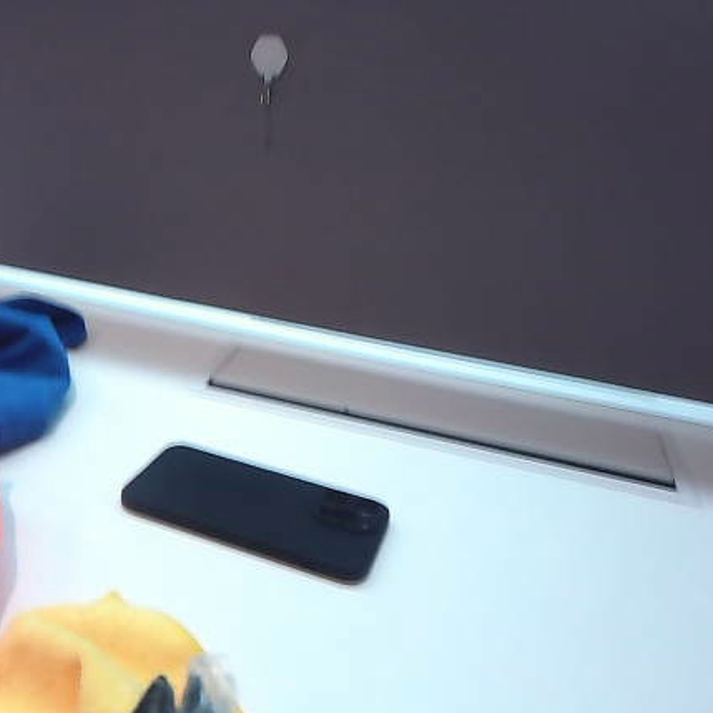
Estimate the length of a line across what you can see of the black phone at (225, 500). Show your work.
Actual size ≈ 16.2 cm
Opposite edges: (137, 474), (378, 546)
Apparent size = √((378 − 137)² + (546 − 474)²) = 252 px
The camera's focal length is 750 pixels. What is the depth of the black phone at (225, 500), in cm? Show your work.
Depth = focal length × actual size ÷ apparent size = 750 × 16.2 ÷ 252 = 48.2 cm
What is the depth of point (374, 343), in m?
0.76
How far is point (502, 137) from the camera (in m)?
0.61
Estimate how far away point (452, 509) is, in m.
0.51
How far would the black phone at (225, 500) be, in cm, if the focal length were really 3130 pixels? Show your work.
Depth = focal length × actual size ÷ apparent size = 3130 × 16.2 ÷ 252 = 201.2 cm
